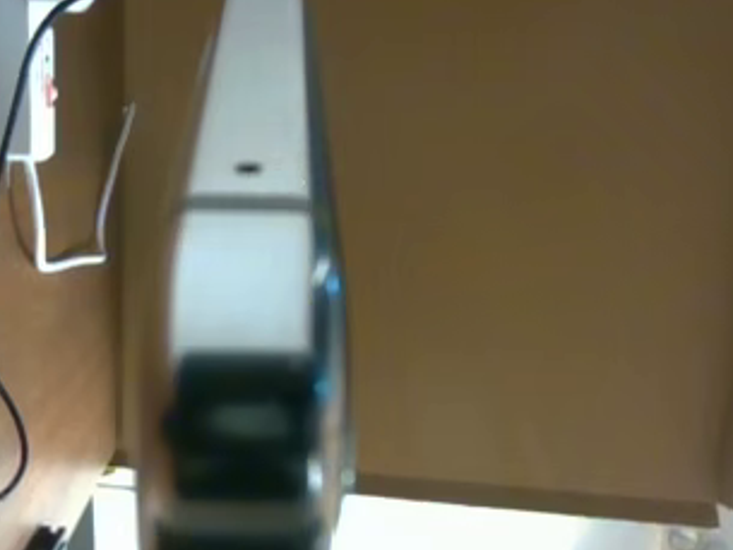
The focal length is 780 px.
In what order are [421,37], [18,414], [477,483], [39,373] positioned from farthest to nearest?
[477,483], [421,37], [39,373], [18,414]

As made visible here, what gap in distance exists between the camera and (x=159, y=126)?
90.9cm

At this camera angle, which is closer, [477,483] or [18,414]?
[18,414]

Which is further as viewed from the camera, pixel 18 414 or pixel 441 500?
pixel 441 500

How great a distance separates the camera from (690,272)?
95.1 cm

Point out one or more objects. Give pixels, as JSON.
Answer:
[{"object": "phone", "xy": [246, 243]}]

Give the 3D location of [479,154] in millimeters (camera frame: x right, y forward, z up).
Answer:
(124, 913, 135)

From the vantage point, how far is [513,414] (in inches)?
39.10

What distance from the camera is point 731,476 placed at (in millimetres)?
1000

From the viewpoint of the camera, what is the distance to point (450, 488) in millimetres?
1011

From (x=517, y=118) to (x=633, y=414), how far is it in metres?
0.390

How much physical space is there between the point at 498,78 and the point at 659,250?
27.3 centimetres

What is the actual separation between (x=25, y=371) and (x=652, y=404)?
2.426 feet

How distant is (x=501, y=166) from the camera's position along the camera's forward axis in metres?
0.917

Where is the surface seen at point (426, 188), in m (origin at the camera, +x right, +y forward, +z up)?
(0.066, 0.922, 0.099)

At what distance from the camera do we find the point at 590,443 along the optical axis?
1.002 metres

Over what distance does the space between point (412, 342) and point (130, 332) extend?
1.201 feet

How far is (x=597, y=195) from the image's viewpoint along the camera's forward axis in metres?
0.927
